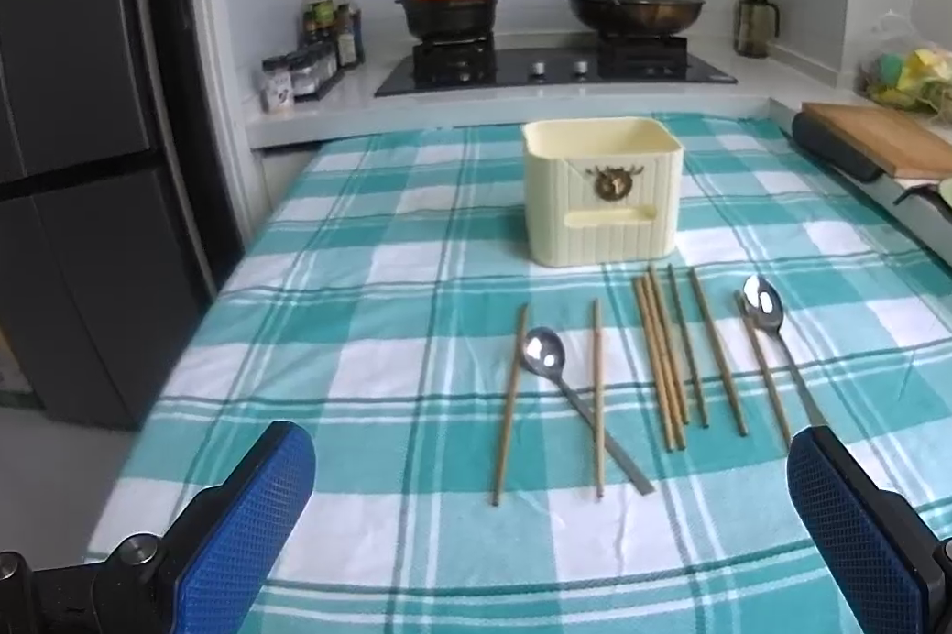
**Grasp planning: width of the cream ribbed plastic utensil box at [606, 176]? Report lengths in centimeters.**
15.8 cm

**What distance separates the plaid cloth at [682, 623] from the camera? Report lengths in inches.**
10.5 in

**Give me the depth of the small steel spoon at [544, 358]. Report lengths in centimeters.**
46.5 cm

